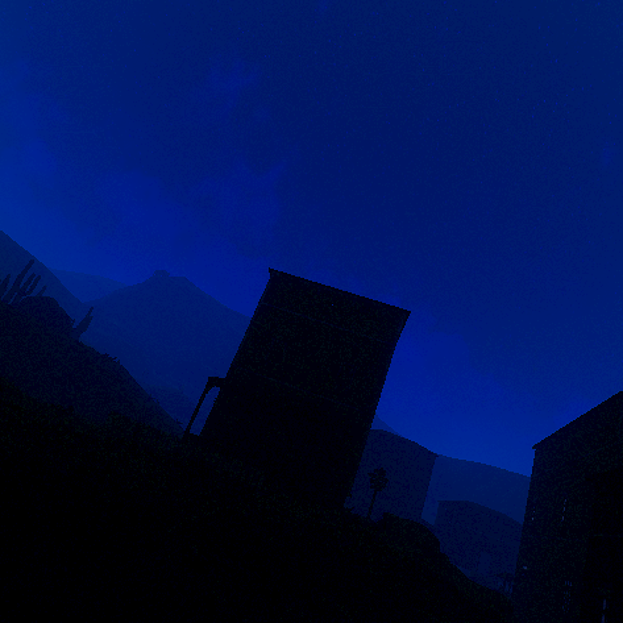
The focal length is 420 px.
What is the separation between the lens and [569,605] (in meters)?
17.7

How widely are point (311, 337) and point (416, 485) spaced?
31282 millimetres

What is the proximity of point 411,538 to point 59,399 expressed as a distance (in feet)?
81.4

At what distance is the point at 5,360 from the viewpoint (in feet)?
90.1

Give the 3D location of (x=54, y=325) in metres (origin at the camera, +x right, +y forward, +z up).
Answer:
(-22.90, 37.64, -1.30)

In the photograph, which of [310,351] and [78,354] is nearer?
[310,351]

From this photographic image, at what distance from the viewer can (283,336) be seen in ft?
76.9

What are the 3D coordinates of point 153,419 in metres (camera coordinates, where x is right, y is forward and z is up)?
(-13.80, 36.53, -9.43)

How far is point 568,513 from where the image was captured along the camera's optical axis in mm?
20791

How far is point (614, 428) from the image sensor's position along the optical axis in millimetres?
18127

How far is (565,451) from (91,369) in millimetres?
34756

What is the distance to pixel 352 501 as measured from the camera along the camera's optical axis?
147 ft

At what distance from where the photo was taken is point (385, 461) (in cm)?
4663

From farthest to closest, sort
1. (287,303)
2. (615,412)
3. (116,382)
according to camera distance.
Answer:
(116,382) > (287,303) > (615,412)

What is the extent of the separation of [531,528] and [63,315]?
145 feet

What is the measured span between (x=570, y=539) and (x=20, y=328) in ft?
121

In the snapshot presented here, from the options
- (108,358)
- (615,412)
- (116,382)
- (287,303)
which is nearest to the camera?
(615,412)

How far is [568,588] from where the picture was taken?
1842 centimetres

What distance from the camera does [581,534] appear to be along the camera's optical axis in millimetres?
18594

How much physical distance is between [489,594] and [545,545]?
26.2 feet

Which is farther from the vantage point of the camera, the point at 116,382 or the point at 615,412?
the point at 116,382

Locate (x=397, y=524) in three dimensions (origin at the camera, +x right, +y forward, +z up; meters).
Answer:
(4.09, 19.77, -10.20)

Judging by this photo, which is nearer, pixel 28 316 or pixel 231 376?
pixel 231 376
